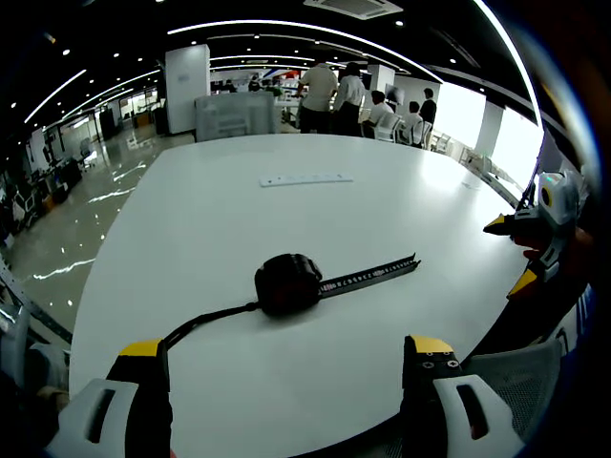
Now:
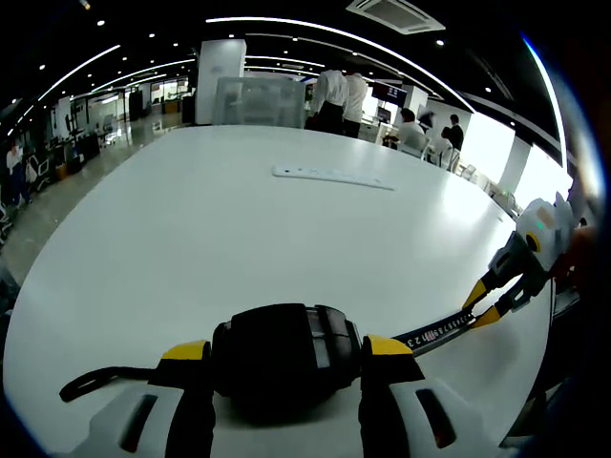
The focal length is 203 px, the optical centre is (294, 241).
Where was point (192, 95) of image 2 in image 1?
[163, 107]
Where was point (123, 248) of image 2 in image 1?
[176, 253]
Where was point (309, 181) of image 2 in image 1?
[290, 186]
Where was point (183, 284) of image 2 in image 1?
[228, 265]
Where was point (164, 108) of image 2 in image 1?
[136, 122]
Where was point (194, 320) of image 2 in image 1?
[240, 281]
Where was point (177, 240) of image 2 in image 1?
[214, 241]
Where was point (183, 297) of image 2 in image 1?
[230, 271]
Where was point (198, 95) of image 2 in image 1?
[168, 106]
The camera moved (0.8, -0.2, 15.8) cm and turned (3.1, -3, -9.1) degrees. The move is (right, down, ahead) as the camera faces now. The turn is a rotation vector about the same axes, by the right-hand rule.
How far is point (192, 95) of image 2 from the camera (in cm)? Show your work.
Match in image 1: (163, 107)
Lens distortion: too large to triangulate
Depth ~ 401.2 cm
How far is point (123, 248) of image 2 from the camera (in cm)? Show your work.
Match in image 1: (176, 253)
Lens distortion: too large to triangulate
Depth ~ 19.0 cm
